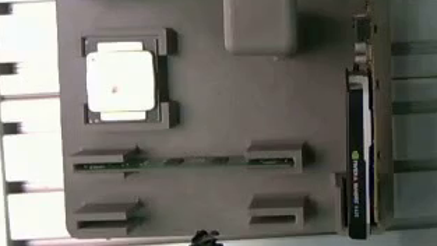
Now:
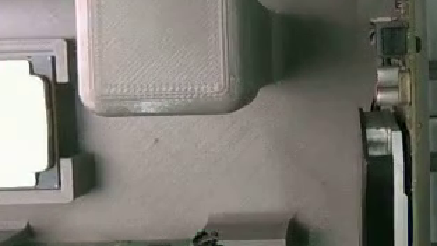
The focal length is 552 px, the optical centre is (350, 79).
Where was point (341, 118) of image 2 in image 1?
[335, 78]
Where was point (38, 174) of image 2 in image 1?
[147, 112]
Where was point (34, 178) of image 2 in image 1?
[144, 114]
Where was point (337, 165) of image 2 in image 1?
[333, 109]
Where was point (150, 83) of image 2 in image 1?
[256, 40]
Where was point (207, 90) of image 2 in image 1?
[279, 43]
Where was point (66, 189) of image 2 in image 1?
[164, 121]
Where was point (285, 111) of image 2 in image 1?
[300, 74]
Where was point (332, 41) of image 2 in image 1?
[330, 29]
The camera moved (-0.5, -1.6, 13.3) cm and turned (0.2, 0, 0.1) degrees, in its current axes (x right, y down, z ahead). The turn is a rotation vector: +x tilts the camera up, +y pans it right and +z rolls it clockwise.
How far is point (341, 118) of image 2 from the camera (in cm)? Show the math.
In image 1: (335, 78)
Lens distortion: small
With the camera's turn undone = (335, 78) rotated by (-0.2, 0, -0.1) degrees = (335, 80)
Disparity in y = 80 - 118 = -38 px
Pixels from centre = 80 - 79 = 1 px
Depth = (focal length × move down - pixels from centre × move ahead) / disparity = (552 × (-1.6) - 1 × 13.3) / (-38) = (-883.2 - 13.3) / (-38) = -896.5 / (-38) = 23.6 cm
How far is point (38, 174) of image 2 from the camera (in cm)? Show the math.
In image 1: (147, 112)
Lens distortion: small
With the camera's turn undone = (147, 112) rotated by (-0.2, 0, -0.1) degrees = (147, 114)
Disparity in x = 147 - 38 = 109 px
Pixels from centre = 147 - 350 = -203 px
Depth = (focal length × move right - pixels from centre × move ahead) / disparity = (552 × (-0.5) - (-203) × 13.3) / 109 = (-276 - (-2699.9)) / 109 = 2423.9 / 109 = 22.2 cm
